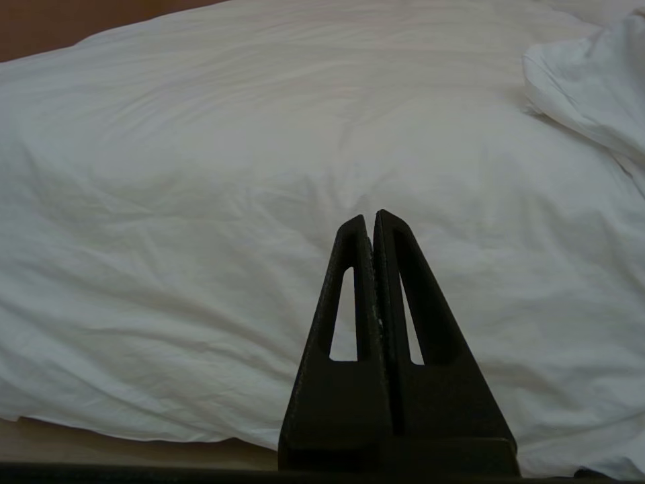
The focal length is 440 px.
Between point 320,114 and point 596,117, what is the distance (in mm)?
311

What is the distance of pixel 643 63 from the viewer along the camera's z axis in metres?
0.443

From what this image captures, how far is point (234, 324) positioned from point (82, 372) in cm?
22.2

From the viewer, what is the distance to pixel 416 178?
47.1cm

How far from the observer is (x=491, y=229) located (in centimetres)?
45.4

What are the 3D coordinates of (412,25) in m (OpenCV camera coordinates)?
(0.225, -0.542, 1.085)

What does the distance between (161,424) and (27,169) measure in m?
0.366

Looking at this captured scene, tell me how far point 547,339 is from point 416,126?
0.277m

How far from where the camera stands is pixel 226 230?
1.624ft

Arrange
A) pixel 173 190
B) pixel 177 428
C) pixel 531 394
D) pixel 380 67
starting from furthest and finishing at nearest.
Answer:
pixel 380 67
pixel 177 428
pixel 173 190
pixel 531 394

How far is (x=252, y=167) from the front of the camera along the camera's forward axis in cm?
49.7

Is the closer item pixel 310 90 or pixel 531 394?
pixel 531 394

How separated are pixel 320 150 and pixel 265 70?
0.290 meters

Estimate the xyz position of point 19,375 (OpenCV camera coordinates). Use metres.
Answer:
(-0.389, 0.171, 0.562)

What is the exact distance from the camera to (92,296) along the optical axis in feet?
1.763

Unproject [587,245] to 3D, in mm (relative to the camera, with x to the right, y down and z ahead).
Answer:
(271, 3, 436)

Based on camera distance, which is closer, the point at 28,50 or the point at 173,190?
the point at 173,190

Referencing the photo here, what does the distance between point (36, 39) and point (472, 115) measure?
1.990 meters

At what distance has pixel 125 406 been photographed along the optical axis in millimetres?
574

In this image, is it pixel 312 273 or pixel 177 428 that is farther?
pixel 177 428

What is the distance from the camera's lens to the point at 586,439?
0.469 meters

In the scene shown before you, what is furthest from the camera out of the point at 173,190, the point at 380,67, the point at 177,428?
the point at 380,67

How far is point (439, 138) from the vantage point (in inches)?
19.50
